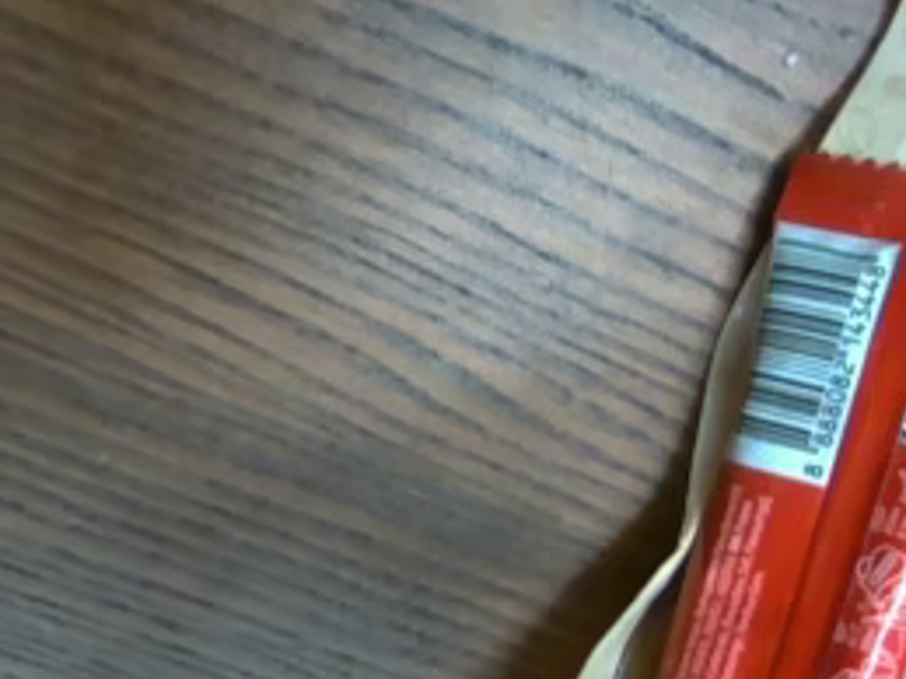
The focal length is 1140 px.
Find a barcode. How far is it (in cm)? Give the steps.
Pixel: (827, 267)
Endpoints: (788, 478), (838, 234)
Span in pixels = √((838 - 788)² + (478 - 234)²) = 249 px
Physical span ≈ 3.3 cm
Depth = focal length × physical span / span in pixels = 1140 × 3.3 / 249 = 15.1 cm
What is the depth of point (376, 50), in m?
0.15
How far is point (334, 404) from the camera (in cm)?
16.2
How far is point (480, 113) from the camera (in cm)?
15.3
